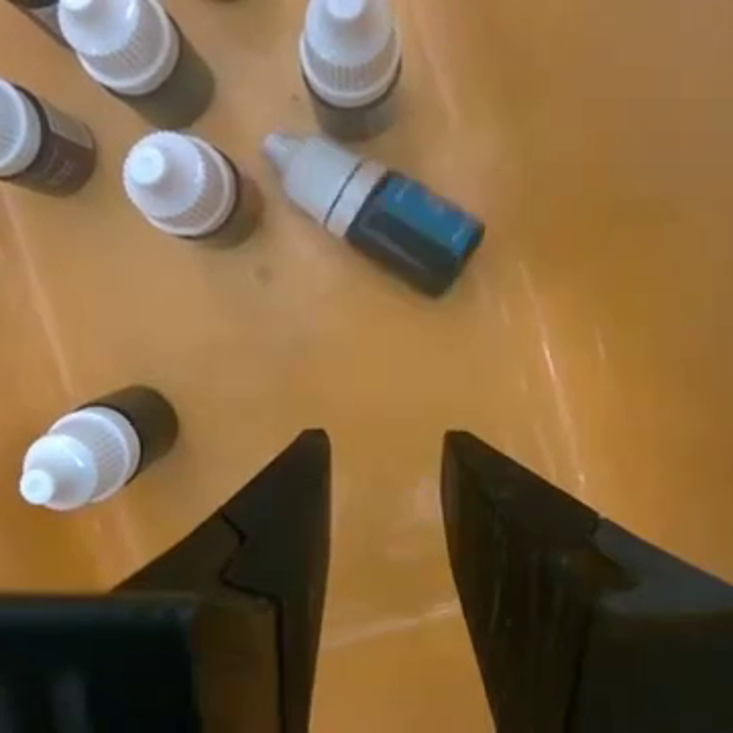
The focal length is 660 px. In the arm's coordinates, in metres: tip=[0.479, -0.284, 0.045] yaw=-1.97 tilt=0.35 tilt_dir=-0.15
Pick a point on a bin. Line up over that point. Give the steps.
Bin: at (648, 410)
Spot straight below the gripper: (383, 439)
Offset right in the image: about 0.048 m
Offset up in the image: about 0.009 m
Image right, in the arm's axes = (cos(yaw), sin(yaw)) = (cos(-1.97), sin(-1.97)) = (-0.389, -0.921)
Image up, in the arm's axes = (-sin(yaw), cos(yaw)) = (0.921, -0.389)
Move = offset right * image right + offset up * image up = 0.048 * (-0.389, -0.921) + 0.009 * (0.921, -0.389) = (-0.010, -0.048) m
New position = tip + move = (0.479, -0.284) + (-0.010, -0.048) = (0.469, -0.332) m
Length of the move = sqrt((-0.010)^2 + (-0.048)^2) = 0.049 m
Lined up already (within 0.02 m)? 0.049 >= 0.02, so no
